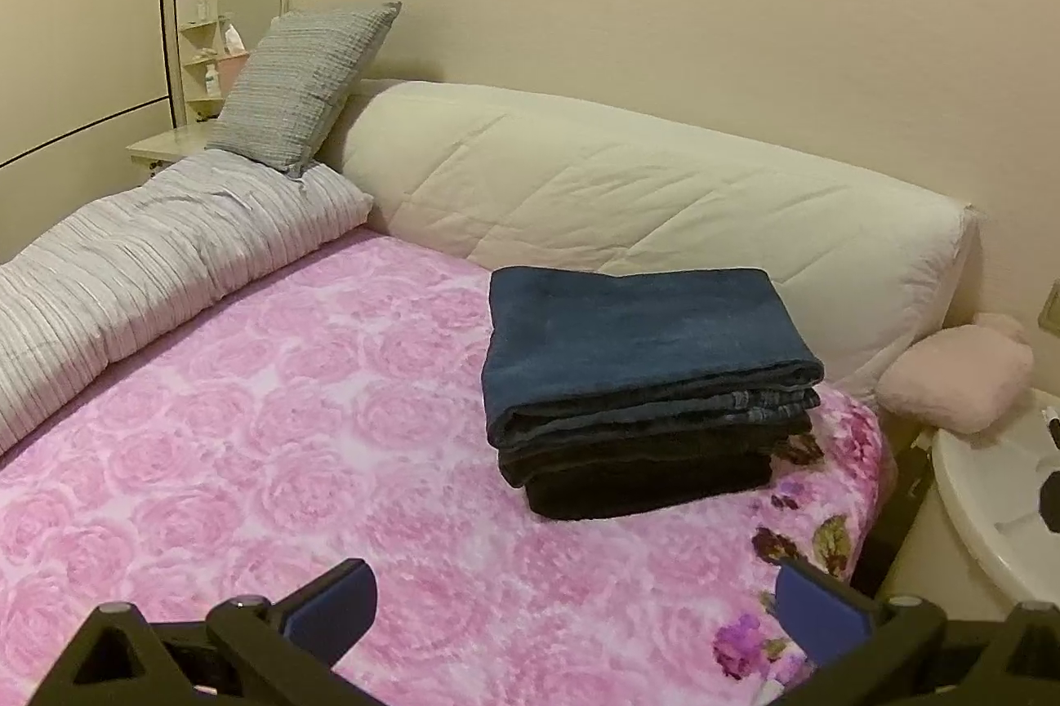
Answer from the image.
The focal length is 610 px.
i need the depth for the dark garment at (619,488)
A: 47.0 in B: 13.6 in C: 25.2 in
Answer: C
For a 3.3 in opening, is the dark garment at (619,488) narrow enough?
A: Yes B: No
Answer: A
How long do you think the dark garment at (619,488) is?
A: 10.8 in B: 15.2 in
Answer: A
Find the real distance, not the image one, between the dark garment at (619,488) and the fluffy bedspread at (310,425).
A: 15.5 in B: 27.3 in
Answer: A
